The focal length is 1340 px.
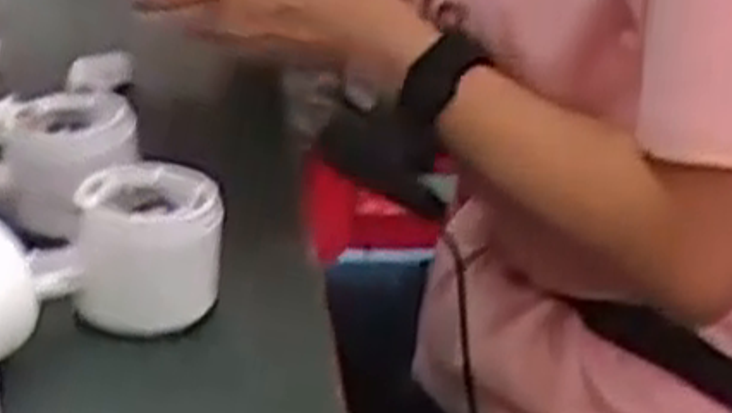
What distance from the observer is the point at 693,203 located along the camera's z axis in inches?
22.80

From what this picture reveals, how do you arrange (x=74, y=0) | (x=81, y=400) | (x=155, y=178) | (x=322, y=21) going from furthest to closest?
1. (x=74, y=0)
2. (x=322, y=21)
3. (x=155, y=178)
4. (x=81, y=400)

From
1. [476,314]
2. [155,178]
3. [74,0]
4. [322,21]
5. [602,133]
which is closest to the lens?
[155,178]

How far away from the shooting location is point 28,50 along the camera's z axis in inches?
41.49

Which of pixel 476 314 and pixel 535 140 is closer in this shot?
pixel 535 140

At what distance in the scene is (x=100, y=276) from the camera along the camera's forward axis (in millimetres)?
520

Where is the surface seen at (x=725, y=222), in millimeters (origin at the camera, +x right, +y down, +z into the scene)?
(157, 7, 587)

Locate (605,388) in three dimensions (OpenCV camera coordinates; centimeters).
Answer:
(12.8, 9.7, 72.1)

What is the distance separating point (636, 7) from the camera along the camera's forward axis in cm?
62.5

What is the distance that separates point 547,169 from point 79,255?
24.5 centimetres

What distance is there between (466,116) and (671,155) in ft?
0.42

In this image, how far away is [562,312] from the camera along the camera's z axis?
741 mm

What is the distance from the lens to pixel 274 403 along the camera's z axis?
481mm

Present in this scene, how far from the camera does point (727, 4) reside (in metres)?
0.57

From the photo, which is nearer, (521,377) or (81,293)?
(81,293)

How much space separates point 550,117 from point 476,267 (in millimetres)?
151

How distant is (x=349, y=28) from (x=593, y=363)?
222 millimetres

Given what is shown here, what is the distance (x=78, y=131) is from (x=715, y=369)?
0.36 meters

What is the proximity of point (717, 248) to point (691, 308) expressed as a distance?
0.04m

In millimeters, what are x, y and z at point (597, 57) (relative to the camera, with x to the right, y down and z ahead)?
(117, -75, 682)

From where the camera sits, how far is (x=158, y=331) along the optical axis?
53.4 centimetres

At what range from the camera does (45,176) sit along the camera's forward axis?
0.58 metres
